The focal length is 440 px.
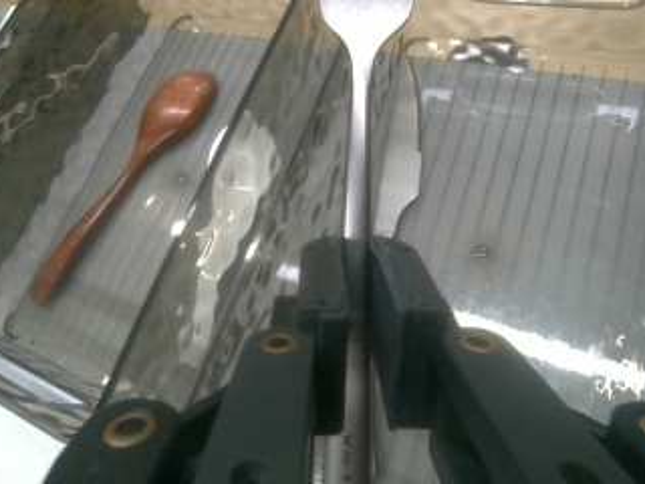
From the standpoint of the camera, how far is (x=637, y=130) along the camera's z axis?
21.7cm

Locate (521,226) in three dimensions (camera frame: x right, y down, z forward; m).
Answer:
(0.097, -0.007, 0.215)

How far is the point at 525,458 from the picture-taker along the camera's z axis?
0.05 meters

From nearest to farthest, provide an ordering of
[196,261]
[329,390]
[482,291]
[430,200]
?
1. [329,390]
2. [196,261]
3. [482,291]
4. [430,200]

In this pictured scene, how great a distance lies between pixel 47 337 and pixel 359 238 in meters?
0.25

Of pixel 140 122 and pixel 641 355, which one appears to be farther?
pixel 140 122

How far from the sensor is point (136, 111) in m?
0.30

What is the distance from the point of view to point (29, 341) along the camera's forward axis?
26.1 cm

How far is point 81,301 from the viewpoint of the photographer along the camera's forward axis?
10.27 inches

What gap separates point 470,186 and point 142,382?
179 mm

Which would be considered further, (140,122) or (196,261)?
(140,122)

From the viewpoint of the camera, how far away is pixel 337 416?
0.246 ft

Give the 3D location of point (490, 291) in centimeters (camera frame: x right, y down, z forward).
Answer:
(7.9, 2.3, 20.7)

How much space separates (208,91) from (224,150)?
0.12 m

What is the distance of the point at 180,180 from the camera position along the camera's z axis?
0.897 feet

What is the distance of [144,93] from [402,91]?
0.597 feet

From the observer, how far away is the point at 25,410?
162mm
